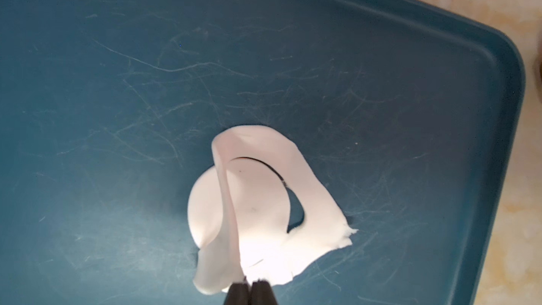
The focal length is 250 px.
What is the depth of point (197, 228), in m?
0.15
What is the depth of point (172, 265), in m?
0.16
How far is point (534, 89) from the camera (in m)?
0.19
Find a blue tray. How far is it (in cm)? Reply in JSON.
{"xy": [74, 58], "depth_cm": 14.3}
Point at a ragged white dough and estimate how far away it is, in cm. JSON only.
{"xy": [238, 212], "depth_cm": 15.6}
